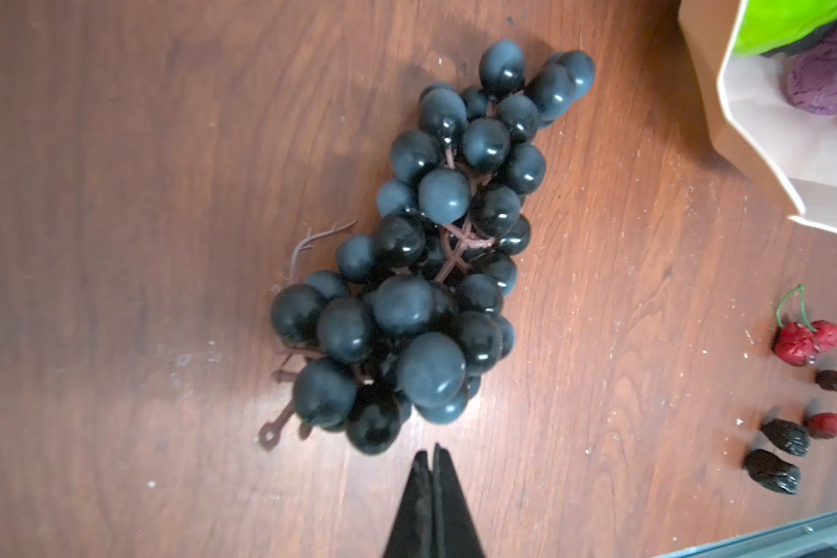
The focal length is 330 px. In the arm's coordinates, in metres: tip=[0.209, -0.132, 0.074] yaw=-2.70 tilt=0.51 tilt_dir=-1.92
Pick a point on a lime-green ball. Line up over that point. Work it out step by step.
Lime-green ball: pixel (796, 3)
Going straight down, the gripper lands at: (378, 373)
Gap right in the picture ≈ 0.188 m
Gap up in the picture ≈ 0.161 m
Picture right, in the arm's axes = (cos(yaw), sin(yaw)) = (cos(-2.70), sin(-2.70)) = (-0.904, -0.427)
Picture up, in the arm's axes = (-sin(yaw), cos(yaw)) = (0.427, -0.904)
Move = gap right × picture right + gap up × picture up = 0.188 × (-0.904, -0.427) + 0.161 × (0.427, -0.904) = (-0.101, -0.226) m
Target = tip + move = (0.209, -0.132) + (-0.101, -0.226) = (0.108, -0.358) m
Distance to move = √((-0.101)² + (-0.226)²) = 0.248 m
Already lined up (within 0.02 m)? 0.248 ≥ 0.02, so no
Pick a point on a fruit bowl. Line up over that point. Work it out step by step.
Fruit bowl: pixel (816, 161)
Going straight down, the gripper lands at: (378, 373)
Gap right in the picture ≈ 0.270 m
Gap up in the picture ≈ 0.103 m
Picture right, in the arm's axes = (cos(yaw), sin(yaw)) = (cos(-2.70), sin(-2.70)) = (-0.904, -0.427)
Picture up, in the arm's axes = (-sin(yaw), cos(yaw)) = (0.427, -0.904)
Move = gap right × picture right + gap up × picture up = 0.270 × (-0.904, -0.427) + 0.103 × (0.427, -0.904) = (-0.200, -0.208) m
Target = tip + move = (0.209, -0.132) + (-0.200, -0.208) = (0.009, -0.340) m
Distance to move = √((-0.200)² + (-0.208)²) = 0.289 m
Already lined up (within 0.02 m)? 0.289 ≥ 0.02, so no
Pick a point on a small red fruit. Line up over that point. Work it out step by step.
Small red fruit: pixel (796, 352)
Going straight down, the gripper lands at: (378, 373)
Gap right in the picture ≈ 0.346 m
Gap up in the picture ≈ -0.030 m (measured parallel to the ground, though from here the point appears above the landing spot)
Picture right, in the arm's axes = (cos(yaw), sin(yaw)) = (cos(-2.70), sin(-2.70)) = (-0.904, -0.427)
Picture up, in the arm's axes = (-sin(yaw), cos(yaw)) = (0.427, -0.904)
Move = gap right × picture right + gap up × picture up = 0.346 × (-0.904, -0.427) + (-0.030) × (0.427, -0.904) = (-0.326, -0.121) m
Target = tip + move = (0.209, -0.132) + (-0.326, -0.121) = (-0.117, -0.253) m
Distance to move = √((-0.326)² + (-0.121)²) = 0.348 m
Already lined up (within 0.02 m)? 0.348 ≥ 0.02, so no
